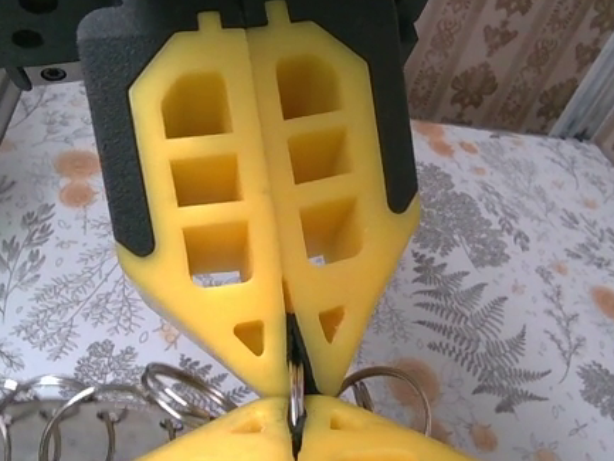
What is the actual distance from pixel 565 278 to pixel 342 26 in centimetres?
50.2

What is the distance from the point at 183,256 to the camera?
0.284 ft

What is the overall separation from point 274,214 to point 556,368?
0.422 metres

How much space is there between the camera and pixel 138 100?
84 mm

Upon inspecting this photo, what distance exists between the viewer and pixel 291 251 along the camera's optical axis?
0.297 ft

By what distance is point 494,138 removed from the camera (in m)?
0.696

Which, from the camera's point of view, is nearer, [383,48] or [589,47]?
[383,48]

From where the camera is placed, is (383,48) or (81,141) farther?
(81,141)

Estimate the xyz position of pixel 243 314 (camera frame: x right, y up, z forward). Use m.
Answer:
(-0.010, -0.013, 0.089)

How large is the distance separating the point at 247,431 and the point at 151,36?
0.203ft

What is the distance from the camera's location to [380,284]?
0.309ft

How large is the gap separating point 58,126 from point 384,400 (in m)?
0.377

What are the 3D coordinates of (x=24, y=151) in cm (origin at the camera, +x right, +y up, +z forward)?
(-24.8, 7.0, 47.3)

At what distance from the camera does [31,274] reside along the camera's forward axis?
38.4 centimetres

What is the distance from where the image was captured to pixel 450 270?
0.495 m

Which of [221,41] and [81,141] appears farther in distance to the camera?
[81,141]

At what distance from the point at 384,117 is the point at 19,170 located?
1.454 feet

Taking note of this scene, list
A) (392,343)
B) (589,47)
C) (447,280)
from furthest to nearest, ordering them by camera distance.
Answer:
(589,47)
(447,280)
(392,343)

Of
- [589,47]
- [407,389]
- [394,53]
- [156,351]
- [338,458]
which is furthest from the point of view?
[589,47]

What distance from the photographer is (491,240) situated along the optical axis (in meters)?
0.541

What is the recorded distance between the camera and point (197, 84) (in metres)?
0.088

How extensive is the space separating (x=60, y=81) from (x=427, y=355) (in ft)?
1.154

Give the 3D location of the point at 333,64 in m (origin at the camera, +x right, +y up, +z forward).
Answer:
(0.004, 0.027, 0.090)
